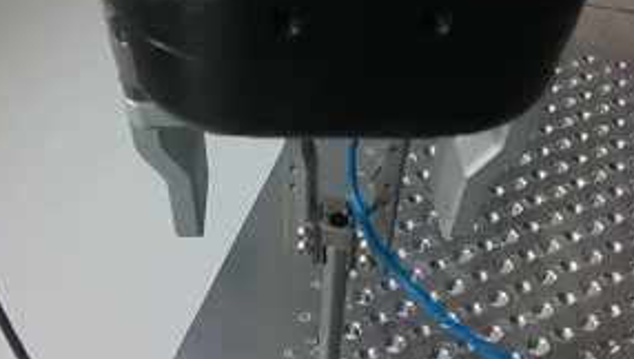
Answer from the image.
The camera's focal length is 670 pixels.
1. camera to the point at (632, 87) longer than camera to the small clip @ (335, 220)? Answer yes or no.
yes
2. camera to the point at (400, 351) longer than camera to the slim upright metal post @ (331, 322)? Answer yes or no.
yes
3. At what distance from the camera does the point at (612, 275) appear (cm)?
34 cm
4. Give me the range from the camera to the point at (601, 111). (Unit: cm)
43 cm
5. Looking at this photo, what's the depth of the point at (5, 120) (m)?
1.40 m
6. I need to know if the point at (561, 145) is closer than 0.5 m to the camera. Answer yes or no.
yes
